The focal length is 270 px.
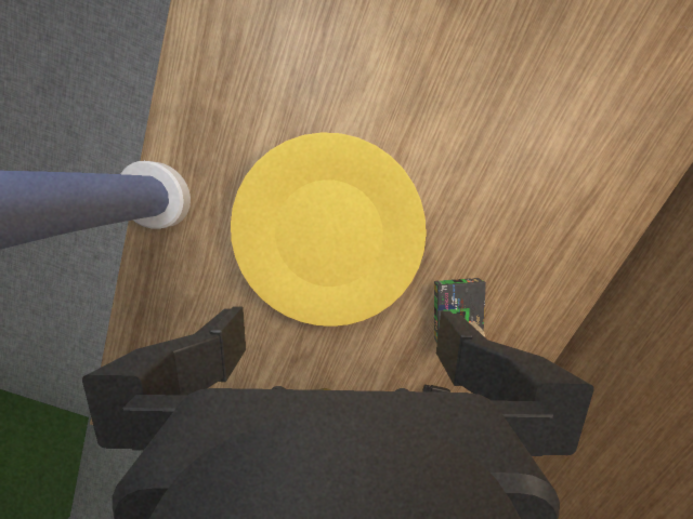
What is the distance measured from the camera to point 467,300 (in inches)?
15.55

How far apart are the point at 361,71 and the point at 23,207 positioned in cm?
34.9

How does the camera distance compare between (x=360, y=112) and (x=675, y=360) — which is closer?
(x=360, y=112)

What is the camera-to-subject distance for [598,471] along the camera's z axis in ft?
1.37

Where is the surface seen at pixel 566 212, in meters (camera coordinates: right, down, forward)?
(0.308, -0.066, 0.383)

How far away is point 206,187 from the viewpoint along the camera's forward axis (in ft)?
1.26

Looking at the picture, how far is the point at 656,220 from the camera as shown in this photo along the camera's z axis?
470 mm

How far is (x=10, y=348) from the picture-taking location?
1158 millimetres

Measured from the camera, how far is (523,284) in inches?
16.20

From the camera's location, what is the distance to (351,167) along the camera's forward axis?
0.36 metres

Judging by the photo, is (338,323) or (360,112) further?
(338,323)

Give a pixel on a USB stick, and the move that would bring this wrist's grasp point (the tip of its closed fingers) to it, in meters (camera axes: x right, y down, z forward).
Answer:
(435, 388), offset (0.149, 0.177, 0.316)

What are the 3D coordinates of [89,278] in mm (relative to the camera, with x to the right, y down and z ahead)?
(-1002, 74, 1070)

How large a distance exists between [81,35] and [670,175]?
4.861ft

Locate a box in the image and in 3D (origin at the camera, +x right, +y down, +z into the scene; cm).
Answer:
(460, 300), at (16.4, 5.8, 39.5)

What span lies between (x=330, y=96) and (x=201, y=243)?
27.3 centimetres

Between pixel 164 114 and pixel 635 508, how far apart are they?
2.670 feet

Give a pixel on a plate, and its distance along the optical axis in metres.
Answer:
(328, 229), 0.392 metres

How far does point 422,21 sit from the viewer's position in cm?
32.9

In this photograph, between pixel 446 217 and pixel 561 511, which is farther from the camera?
pixel 561 511
